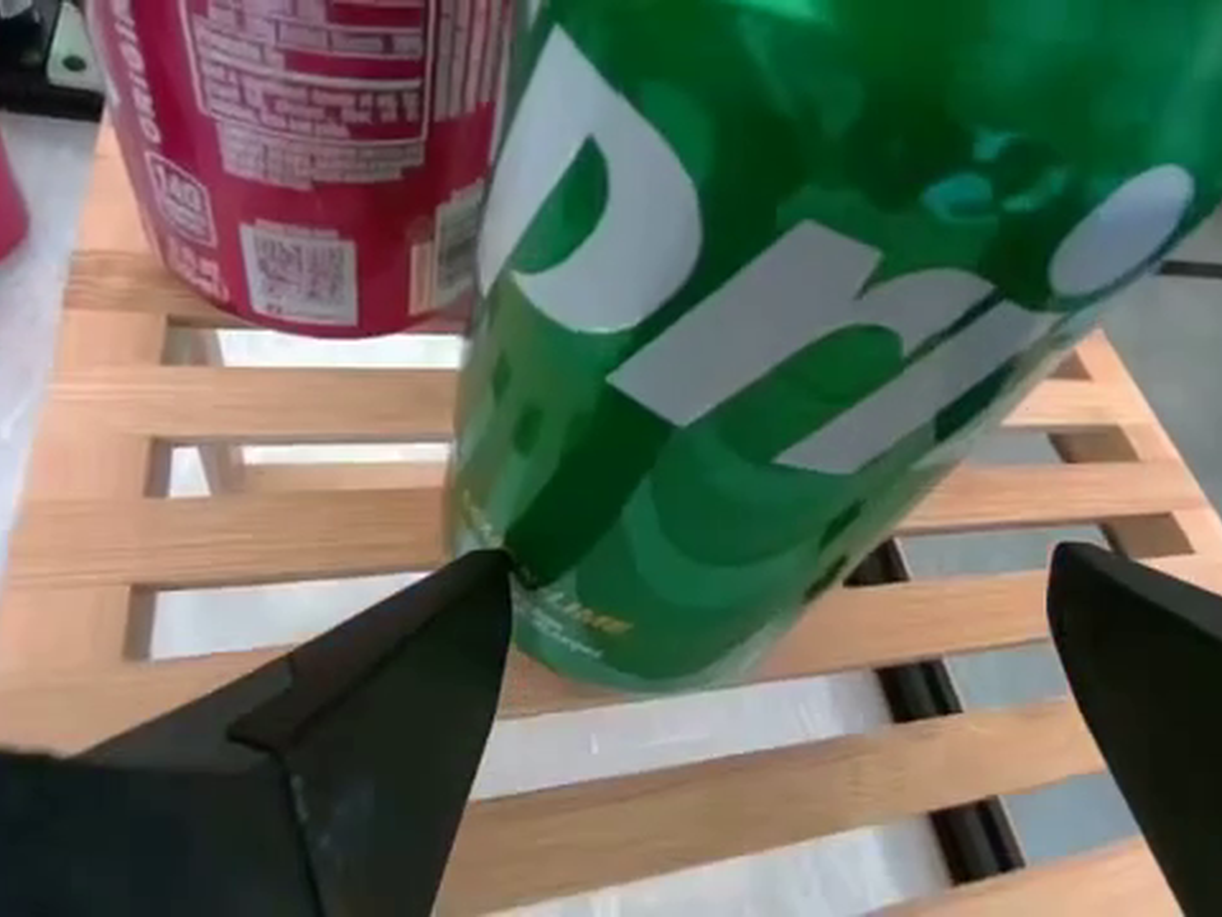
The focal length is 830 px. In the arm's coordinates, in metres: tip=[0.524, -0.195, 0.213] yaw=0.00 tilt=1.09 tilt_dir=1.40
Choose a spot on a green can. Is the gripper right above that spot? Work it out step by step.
Green can: at (854, 304)
Spot straight below the gripper: (777, 598)
Error right in the image ≈ -0.015 m (measured parallel to the ground, though from here the point appears right of the landing spot)
Error up in the image ≈ -0.004 m
Image right, in the arm's axes = (cos(yaw), sin(yaw)) = (cos(0.00), sin(0.00)) = (1.000, 0.000)
Image up, in the arm's axes = (-sin(yaw), cos(yaw)) = (0.000, 1.000)
Move = error right × image right + error up × image up = -0.015 × (1.000, 0.000) + (-0.004) × (0.000, 1.000) = (-0.015, -0.004) m
Goal = tip + move = (0.524, -0.195) + (-0.015, -0.004) = (0.509, -0.199) m
Length of the move = √((-0.015)² + (-0.004)²) = 0.016 m
Lined up (within 0.02 m)? 0.016 < 0.02, so yes
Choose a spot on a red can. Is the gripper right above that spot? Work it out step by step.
Red can: at (304, 154)
Spot straight below the gripper: (777, 598)
Error right in the image ≈ -0.074 m
Error up in the image ≈ 0.051 m
Image right, in the arm's axes = (cos(yaw), sin(yaw)) = (cos(0.00), sin(0.00)) = (1.000, 0.000)
Image up, in the arm's axes = (-sin(yaw), cos(yaw)) = (0.000, 1.000)
Move = error right × image right + error up × image up = -0.074 × (1.000, 0.000) + 0.051 × (0.000, 1.000) = (-0.074, 0.051) m
Goal = tip + move = (0.524, -0.195) + (-0.074, 0.051) = (0.450, -0.144) m
Length of the move = √((-0.074)² + 0.051²) = 0.090 m
Lined up (within 0.02 m)? 0.090 ≥ 0.02, so no
